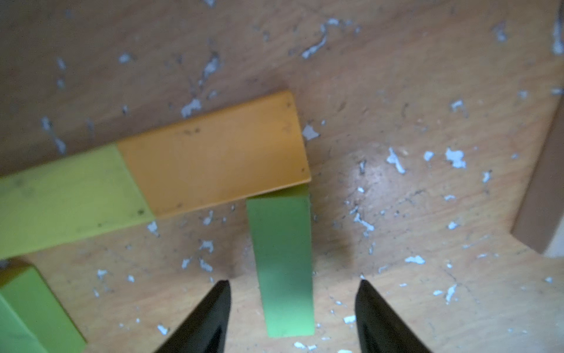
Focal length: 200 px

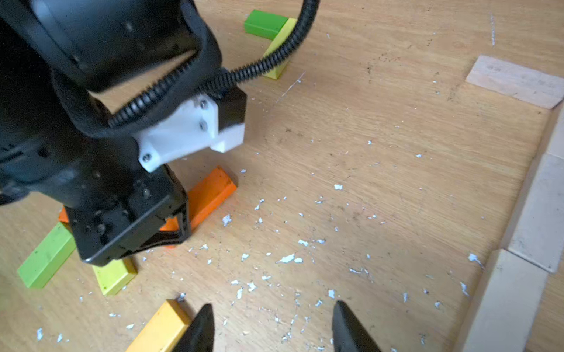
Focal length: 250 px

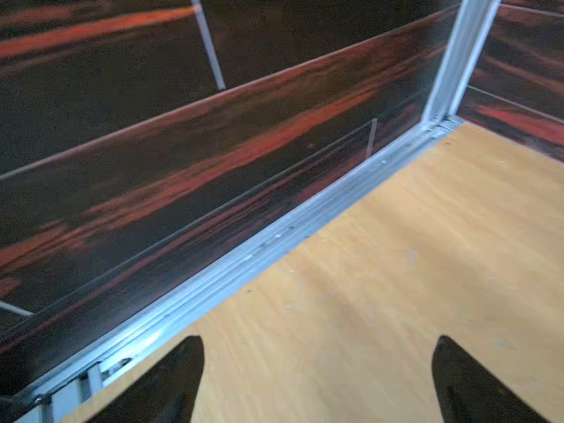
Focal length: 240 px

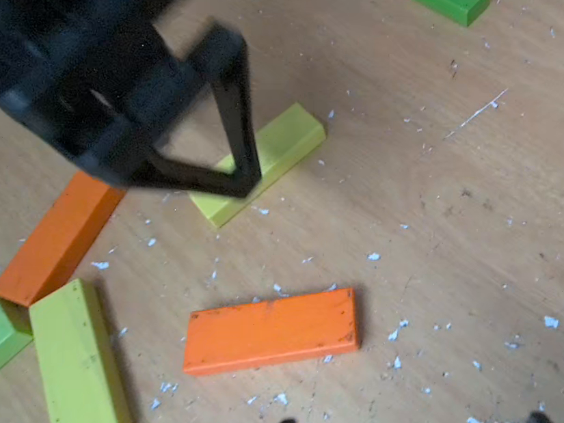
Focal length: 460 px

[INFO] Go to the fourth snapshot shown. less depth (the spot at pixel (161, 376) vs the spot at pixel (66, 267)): spot at pixel (161, 376)
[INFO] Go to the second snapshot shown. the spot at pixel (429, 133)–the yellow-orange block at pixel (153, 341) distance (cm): 31.1
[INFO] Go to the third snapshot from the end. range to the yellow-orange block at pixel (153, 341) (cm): 20.1
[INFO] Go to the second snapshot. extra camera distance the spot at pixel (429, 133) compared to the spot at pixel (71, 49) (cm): 16.8
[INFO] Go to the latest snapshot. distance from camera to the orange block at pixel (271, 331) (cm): 25.2
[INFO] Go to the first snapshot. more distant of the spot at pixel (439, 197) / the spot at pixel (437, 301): spot at pixel (437, 301)
